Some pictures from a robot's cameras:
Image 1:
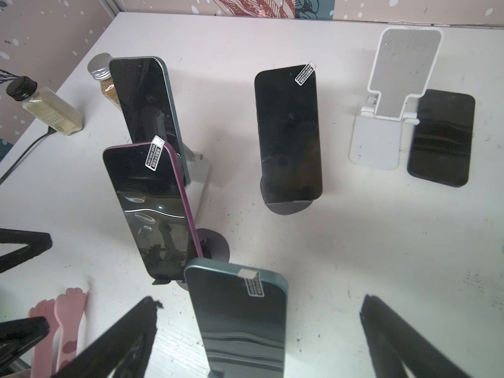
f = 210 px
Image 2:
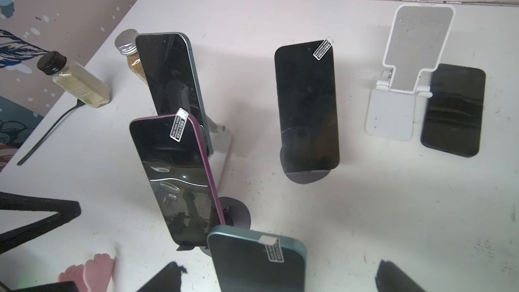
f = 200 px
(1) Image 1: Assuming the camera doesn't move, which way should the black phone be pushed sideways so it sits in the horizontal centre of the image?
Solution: left
